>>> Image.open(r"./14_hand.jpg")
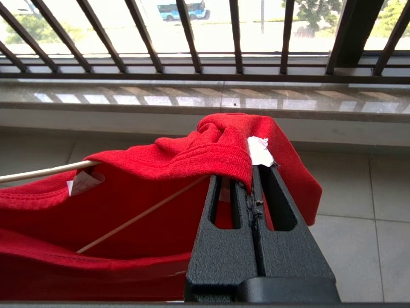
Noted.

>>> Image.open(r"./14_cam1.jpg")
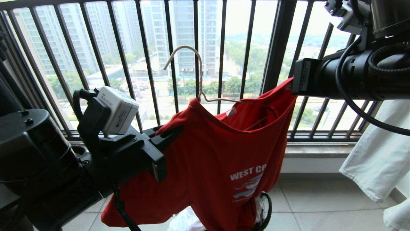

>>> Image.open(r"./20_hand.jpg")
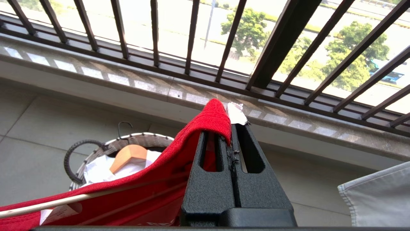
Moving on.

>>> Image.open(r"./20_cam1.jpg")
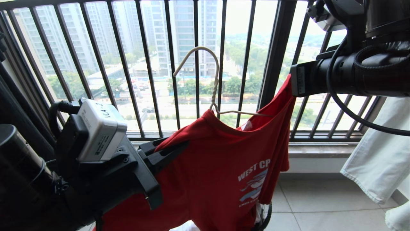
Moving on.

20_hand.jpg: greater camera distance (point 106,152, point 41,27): Point 41,27.
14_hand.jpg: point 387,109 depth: 30.7 inches.
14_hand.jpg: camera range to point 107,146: 50.7 inches.
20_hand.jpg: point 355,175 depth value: 43.5 inches.
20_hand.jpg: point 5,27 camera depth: 34.3 inches.
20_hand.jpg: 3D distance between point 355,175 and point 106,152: 48.8 inches.
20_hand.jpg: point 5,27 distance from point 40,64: 8.3 inches.
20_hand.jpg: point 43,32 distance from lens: 35.1 inches.
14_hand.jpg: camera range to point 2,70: 43.0 inches.
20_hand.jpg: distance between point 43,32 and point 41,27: 0.8 inches.
